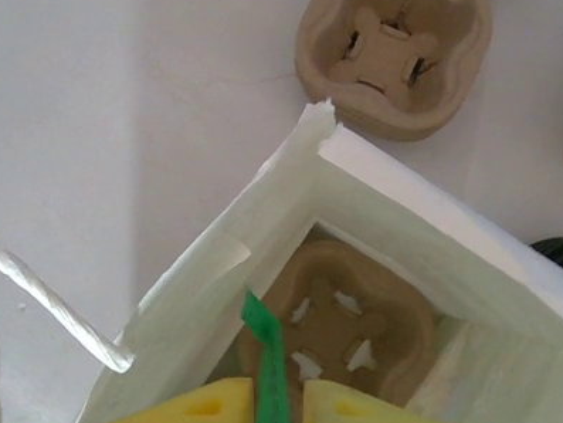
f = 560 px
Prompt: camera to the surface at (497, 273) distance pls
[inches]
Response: 5.5 inches.

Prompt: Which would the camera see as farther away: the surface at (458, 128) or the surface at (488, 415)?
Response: The surface at (458, 128).

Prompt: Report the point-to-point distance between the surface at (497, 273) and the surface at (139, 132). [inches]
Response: 11.8 inches.

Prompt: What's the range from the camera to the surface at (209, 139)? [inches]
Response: 15.2 inches.

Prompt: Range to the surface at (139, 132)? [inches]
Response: 15.2 inches.

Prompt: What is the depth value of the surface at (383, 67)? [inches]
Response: 14.3 inches.

